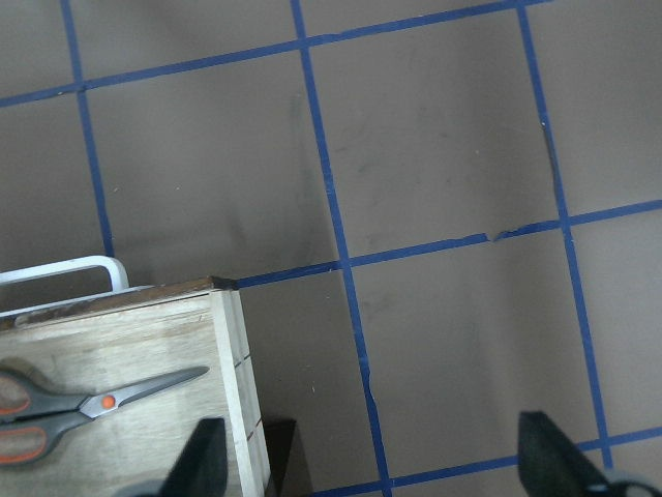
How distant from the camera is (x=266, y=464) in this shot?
38.3 centimetres

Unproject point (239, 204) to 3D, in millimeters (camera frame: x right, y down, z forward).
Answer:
(-100, -47, 515)

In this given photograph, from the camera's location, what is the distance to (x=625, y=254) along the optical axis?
0.516 metres

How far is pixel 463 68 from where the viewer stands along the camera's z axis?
517 mm

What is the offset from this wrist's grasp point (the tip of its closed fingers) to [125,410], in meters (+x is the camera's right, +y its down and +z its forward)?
(-0.180, 0.074, 0.230)

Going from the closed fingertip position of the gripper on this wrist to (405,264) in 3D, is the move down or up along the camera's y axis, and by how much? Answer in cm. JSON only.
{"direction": "up", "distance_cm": 4.1}

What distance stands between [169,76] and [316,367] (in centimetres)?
34.9

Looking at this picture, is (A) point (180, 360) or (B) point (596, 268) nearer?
(A) point (180, 360)

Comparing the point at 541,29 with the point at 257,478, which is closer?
the point at 257,478

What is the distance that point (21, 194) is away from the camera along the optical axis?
1.687 feet

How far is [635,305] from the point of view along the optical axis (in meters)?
0.515

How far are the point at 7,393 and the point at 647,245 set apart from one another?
62.3 cm

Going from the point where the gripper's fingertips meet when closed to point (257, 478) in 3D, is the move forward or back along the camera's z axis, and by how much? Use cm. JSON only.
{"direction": "forward", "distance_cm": 18.9}

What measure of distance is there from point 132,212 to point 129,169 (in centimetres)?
4.7

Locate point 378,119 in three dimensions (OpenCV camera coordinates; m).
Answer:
(0.048, -0.139, 0.516)

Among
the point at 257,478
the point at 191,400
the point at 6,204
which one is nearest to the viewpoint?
the point at 257,478

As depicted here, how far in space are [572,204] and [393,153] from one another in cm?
20.0

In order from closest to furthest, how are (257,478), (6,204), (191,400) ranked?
(257,478)
(191,400)
(6,204)

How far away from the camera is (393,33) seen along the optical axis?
1.698 feet

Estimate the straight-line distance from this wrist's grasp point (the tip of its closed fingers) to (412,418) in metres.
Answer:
0.382

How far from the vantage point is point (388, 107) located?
0.517 m

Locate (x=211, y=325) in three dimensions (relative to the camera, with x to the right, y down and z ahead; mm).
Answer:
(-100, 63, 394)

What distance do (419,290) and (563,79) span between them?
276 mm

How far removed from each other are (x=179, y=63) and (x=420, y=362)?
412 millimetres

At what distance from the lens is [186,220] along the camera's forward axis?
20.27 inches

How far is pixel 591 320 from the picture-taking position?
1.690 ft
